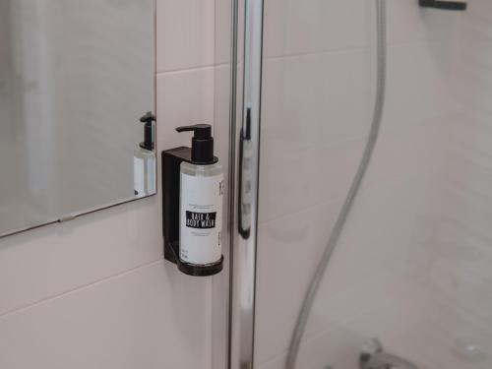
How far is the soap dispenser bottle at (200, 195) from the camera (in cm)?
101.0
